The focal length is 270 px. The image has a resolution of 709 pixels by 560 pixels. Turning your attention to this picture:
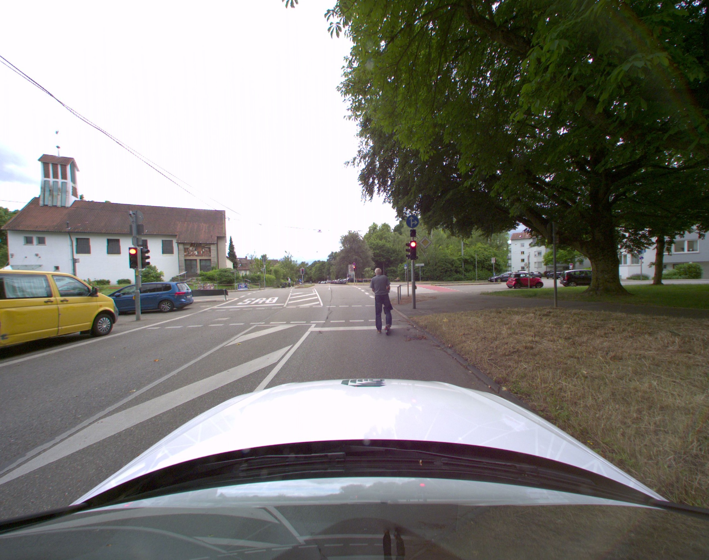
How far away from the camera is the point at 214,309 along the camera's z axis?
46.3 ft

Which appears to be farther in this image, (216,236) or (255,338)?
(216,236)

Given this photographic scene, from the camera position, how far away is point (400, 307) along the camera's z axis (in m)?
12.9

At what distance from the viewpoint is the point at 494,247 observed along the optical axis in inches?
1860

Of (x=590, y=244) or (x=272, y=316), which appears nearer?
(x=272, y=316)

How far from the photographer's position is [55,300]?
263 inches

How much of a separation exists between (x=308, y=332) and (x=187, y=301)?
10673 mm

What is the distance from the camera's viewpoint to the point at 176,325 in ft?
31.1

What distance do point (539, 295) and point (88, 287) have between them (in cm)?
1829

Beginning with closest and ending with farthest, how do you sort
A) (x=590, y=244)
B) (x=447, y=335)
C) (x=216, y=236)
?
(x=447, y=335) < (x=590, y=244) < (x=216, y=236)

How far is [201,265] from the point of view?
42.8 meters

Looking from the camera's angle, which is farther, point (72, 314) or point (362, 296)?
point (362, 296)

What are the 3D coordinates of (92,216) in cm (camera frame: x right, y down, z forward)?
(-4014, -912, 3989)

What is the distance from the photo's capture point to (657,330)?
4.69 metres

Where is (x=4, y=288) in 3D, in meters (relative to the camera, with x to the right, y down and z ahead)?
(-7.61, 0.21, 5.69)

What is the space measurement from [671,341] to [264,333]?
824 centimetres

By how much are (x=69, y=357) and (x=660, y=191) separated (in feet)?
67.1

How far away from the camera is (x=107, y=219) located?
133ft

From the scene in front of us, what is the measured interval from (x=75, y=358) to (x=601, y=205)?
61.0ft

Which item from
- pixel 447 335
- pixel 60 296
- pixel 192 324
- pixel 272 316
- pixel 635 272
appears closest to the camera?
pixel 447 335

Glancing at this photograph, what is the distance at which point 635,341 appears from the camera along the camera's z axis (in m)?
4.21

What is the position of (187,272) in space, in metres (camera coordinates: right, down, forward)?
(-27.26, -0.89, 42.08)

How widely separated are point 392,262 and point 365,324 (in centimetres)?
5548
